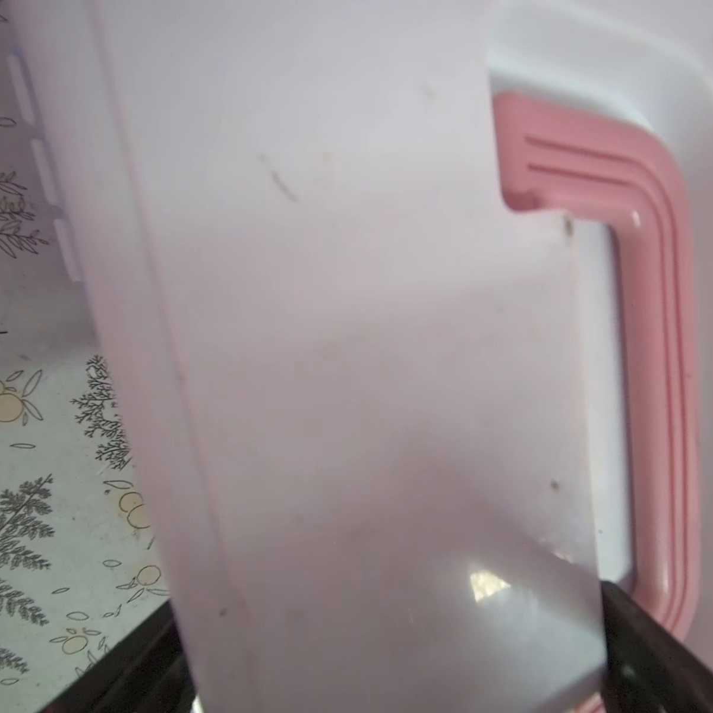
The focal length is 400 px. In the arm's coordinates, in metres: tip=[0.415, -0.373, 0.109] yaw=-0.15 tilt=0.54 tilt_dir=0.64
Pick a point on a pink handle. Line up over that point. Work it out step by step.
Pink handle: pixel (656, 345)
Going straight down, the gripper lands at: (313, 466)
Gap right in the picture ≈ 0.052 m
Gap up in the picture ≈ 0.056 m
Picture right, in the arm's axes = (cos(yaw), sin(yaw)) = (cos(-0.15), sin(-0.15)) = (0.989, -0.149)
Picture up, in the arm's axes = (-sin(yaw), cos(yaw)) = (0.149, 0.989)
Move = gap right · picture right + gap up · picture up = 0.052 · (0.989, -0.149) + 0.056 · (0.149, 0.989) = (0.060, 0.048) m
Goal = tip + move = (0.415, -0.373) + (0.060, 0.048) = (0.475, -0.325) m
Distance to move = √(0.060² + 0.048²) = 0.077 m
Already lined up (within 0.02 m)? 0.077 ≥ 0.02, so no
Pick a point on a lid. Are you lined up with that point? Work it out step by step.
Lid: pixel (341, 309)
Going straight down, the gripper lands at: (313, 466)
Gap right in the picture ≈ -0.020 m, ignoring height (the point only appears right of the landing spot because of the viewpoint)
Gap up in the picture ≈ 0.063 m
Picture right, in the arm's axes = (cos(yaw), sin(yaw)) = (cos(-0.15), sin(-0.15)) = (0.989, -0.149)
Picture up, in the arm's axes = (-sin(yaw), cos(yaw)) = (0.149, 0.989)
Move = gap right · picture right + gap up · picture up = -0.020 · (0.989, -0.149) + 0.063 · (0.149, 0.989) = (-0.010, 0.065) m
Goal = tip + move = (0.415, -0.373) + (-0.010, 0.065) = (0.405, -0.308) m
Distance to move = √((-0.010)² + 0.065²) = 0.066 m
Lined up (within 0.02 m)? 0.066 ≥ 0.02, so no
